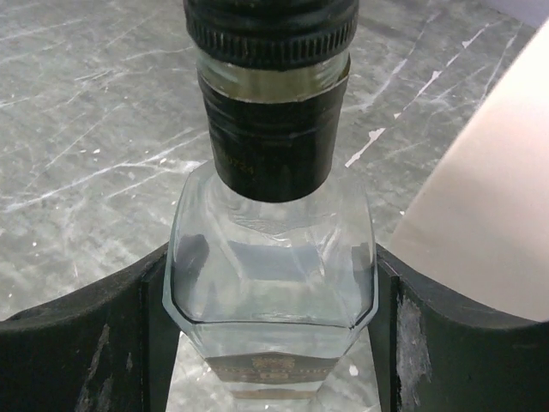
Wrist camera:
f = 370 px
**Give me the depth of the spot at pixel column 23, row 47.**
I'd estimate 44.1 centimetres.

**Which is more close to camera, the spot at pixel column 371, row 146 or the spot at pixel column 256, row 303?**
The spot at pixel column 256, row 303 is closer.

**What's the distance from my viewpoint to the spot at pixel column 39, row 192?**
About 35.2 centimetres from the camera.

